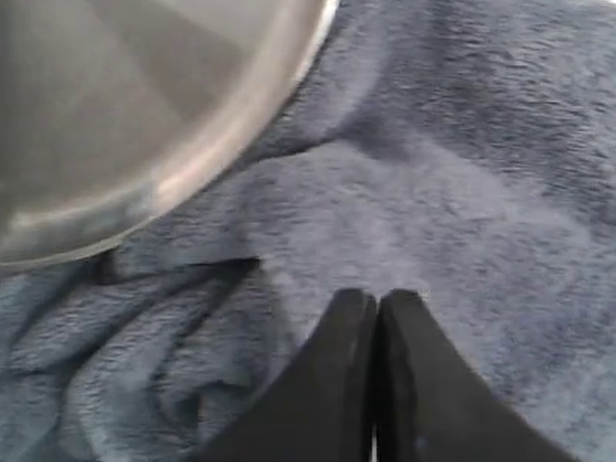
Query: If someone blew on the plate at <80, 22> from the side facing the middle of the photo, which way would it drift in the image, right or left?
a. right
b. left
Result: b.
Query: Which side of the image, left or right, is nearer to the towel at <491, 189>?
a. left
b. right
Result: b.
